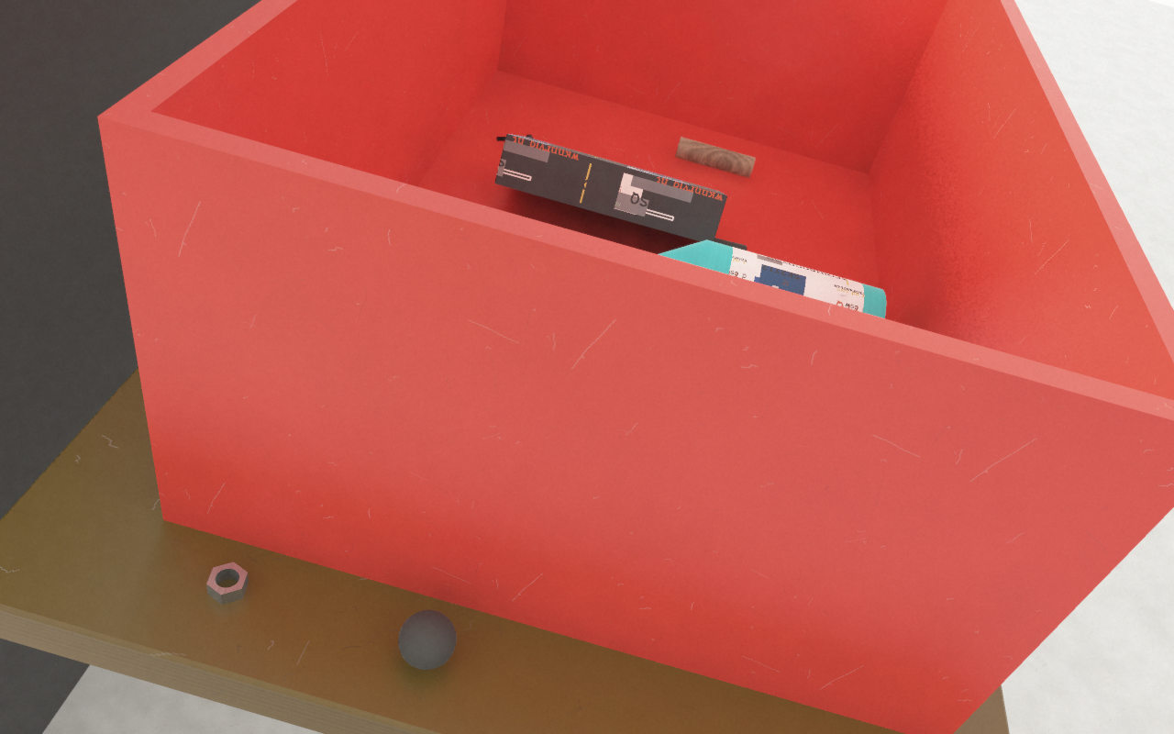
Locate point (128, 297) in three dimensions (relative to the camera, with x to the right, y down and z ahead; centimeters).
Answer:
(-18.1, -2.7, 36.3)

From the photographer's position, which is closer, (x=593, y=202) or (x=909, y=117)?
(x=593, y=202)

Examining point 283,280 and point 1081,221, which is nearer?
point 283,280

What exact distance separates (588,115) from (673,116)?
8.8cm

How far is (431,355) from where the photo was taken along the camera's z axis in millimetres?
352

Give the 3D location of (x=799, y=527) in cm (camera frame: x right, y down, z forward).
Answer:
(8.6, 6.5, 37.4)

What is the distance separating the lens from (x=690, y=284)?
31.0 centimetres

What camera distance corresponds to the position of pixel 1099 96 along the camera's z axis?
10.649ft

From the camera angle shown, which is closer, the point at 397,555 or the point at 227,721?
the point at 397,555

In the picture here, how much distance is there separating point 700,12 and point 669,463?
23.22 inches

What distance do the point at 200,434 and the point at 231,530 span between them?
66 millimetres

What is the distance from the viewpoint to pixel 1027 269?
0.478m

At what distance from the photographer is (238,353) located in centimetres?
37.2

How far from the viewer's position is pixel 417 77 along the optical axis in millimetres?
635

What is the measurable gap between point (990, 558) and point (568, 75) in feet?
2.164

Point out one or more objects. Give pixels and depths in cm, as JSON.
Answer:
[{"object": "ball", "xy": [426, 639], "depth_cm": 40.9}, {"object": "cylinder", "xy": [714, 157], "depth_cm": 82.6}]

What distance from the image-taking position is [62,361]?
0.836 m

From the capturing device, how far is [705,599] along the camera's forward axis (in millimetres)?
414
